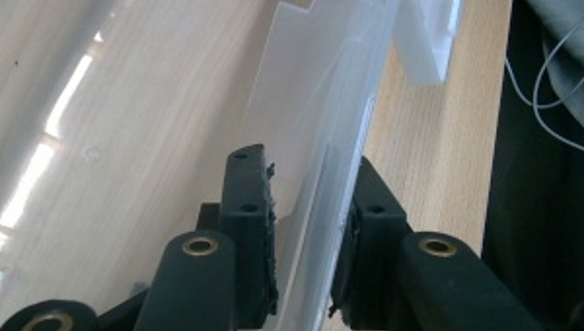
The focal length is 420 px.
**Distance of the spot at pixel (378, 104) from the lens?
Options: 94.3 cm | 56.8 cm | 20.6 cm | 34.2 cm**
20.6 cm

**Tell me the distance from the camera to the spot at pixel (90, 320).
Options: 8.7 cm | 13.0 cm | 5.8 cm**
5.8 cm

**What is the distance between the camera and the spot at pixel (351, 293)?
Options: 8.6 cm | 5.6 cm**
8.6 cm

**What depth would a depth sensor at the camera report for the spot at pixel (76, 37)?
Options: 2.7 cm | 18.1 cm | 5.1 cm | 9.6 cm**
18.1 cm

